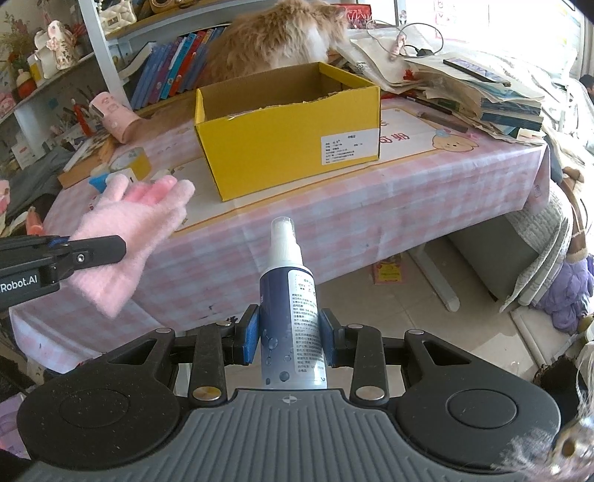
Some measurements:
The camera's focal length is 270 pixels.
Operator: Which one's further back, the point at [368, 246] or the point at [299, 173]?
Robot: point at [368, 246]
Operator: By how much does the camera's distance to the point at [258, 148] exceed its distance to the point at [282, 228]? Report lengths in metres.
Robot: 0.152
Operator: How far does the point at [240, 25] lie from the point of view of this shot? Report lengths in metres.
Robot: 0.494
Operator: Seen from the camera, which is farther off, the point at [149, 360] or the point at [429, 59]?
Robot: point at [429, 59]
